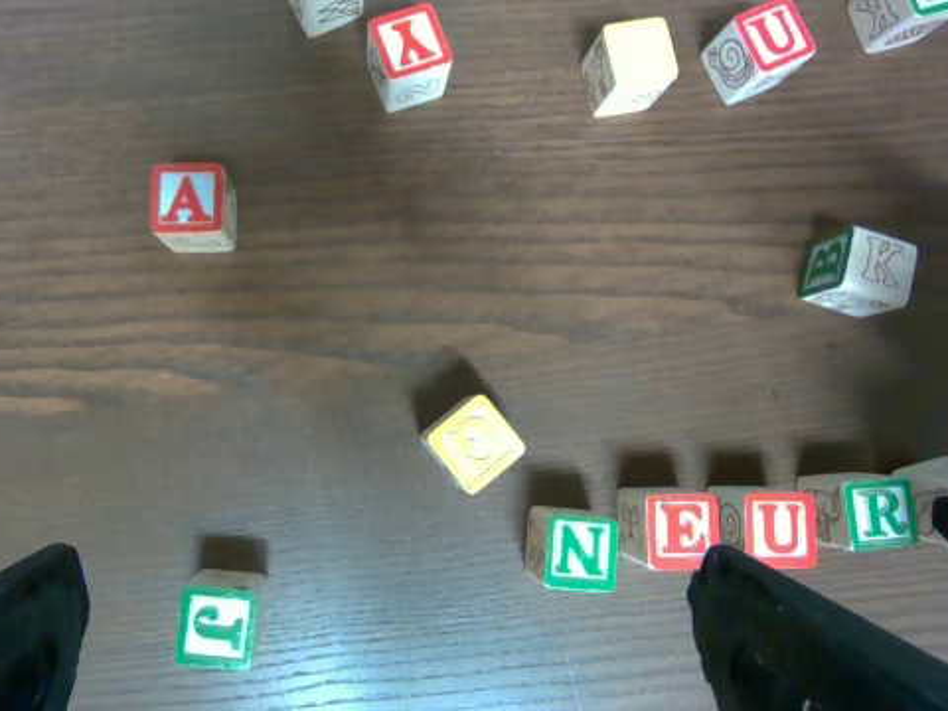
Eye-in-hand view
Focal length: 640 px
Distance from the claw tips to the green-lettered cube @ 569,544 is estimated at 18 centimetres.
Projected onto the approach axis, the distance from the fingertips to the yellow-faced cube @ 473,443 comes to 15 centimetres.
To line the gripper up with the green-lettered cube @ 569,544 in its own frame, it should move 8 centimetres to the right and 11 centimetres down.
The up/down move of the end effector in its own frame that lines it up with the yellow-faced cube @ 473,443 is 7 centimetres down.
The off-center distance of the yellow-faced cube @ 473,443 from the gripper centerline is 4 centimetres to the right.
